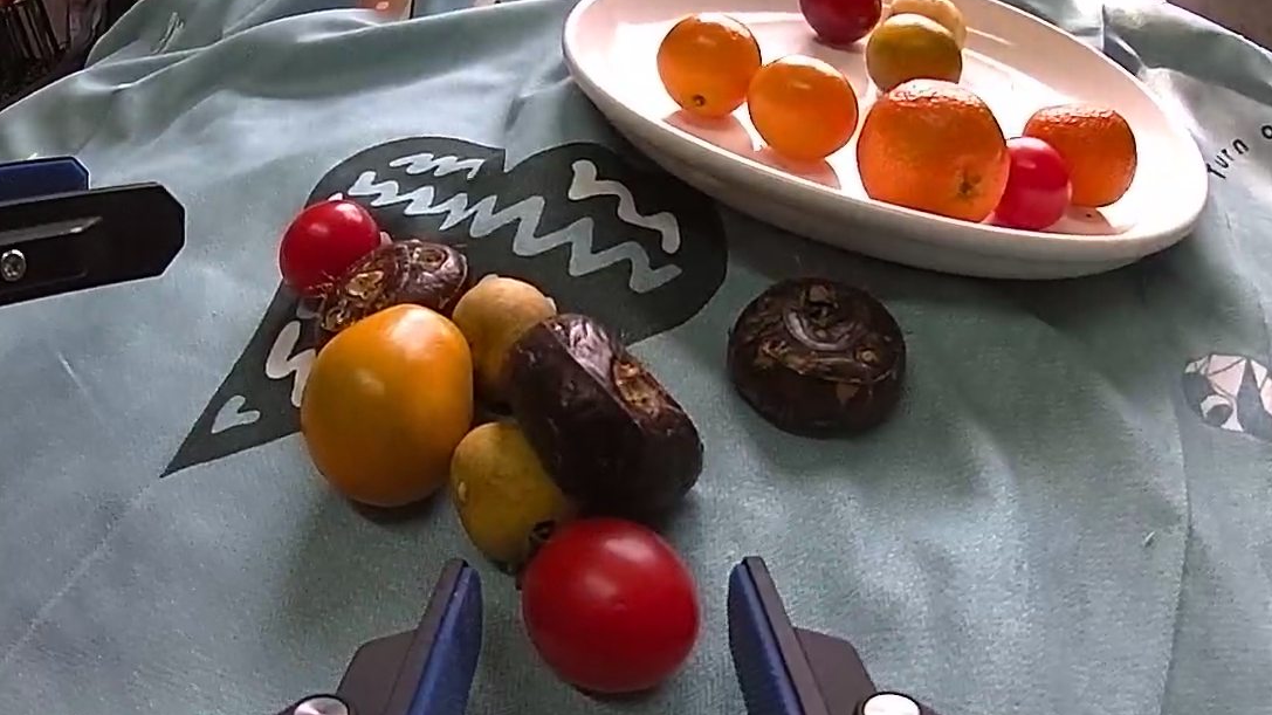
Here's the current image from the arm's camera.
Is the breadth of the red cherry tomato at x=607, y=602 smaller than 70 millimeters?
Yes
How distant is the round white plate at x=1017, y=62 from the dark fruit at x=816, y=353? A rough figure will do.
250 millimeters
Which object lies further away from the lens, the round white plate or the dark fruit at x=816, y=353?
The round white plate
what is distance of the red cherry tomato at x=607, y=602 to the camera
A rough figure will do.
115 millimeters
